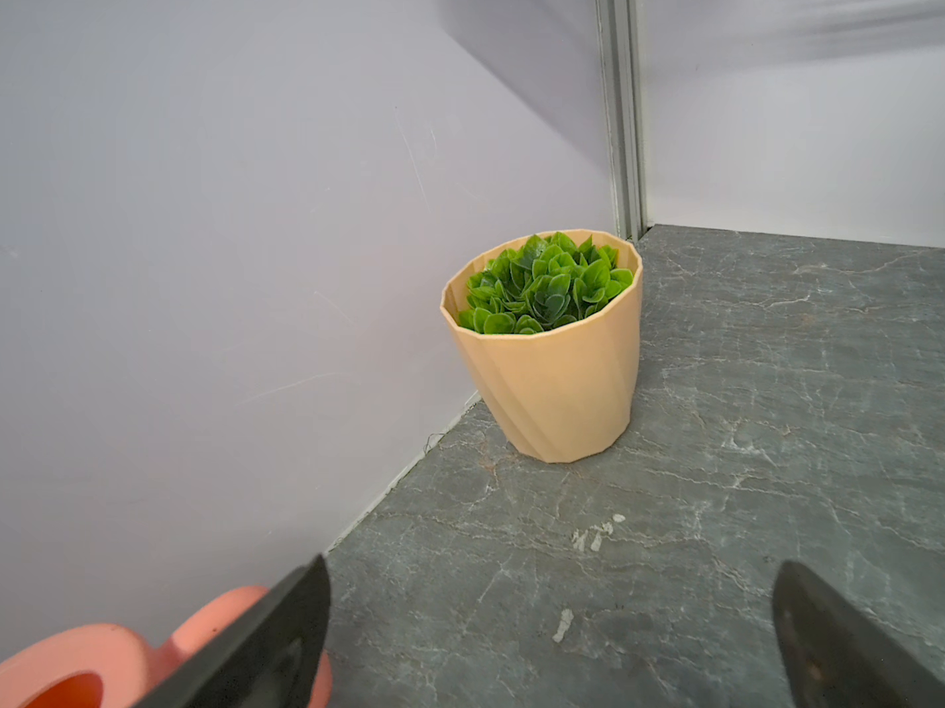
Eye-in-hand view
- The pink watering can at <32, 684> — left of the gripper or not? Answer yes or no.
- Yes
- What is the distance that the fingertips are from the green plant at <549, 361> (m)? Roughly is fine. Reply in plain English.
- The separation between the fingertips and the green plant at <549, 361> measures 0.17m.
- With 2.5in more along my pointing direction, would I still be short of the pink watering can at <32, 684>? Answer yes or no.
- No
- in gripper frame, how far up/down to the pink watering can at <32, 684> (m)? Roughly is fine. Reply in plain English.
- The TCP, moving up or down in the gripper frame to center on the pink watering can at <32, 684>, needs to go 0.08m down.
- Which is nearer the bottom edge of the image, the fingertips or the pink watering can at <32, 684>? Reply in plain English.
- The pink watering can at <32, 684> is nearer the bottom of the image than the fingertips.
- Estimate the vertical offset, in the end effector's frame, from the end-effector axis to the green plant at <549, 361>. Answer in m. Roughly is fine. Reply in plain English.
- For the arm to point straight at the green plant at <549, 361>, its up/down shift in the gripper's own frame is 0.04m down.
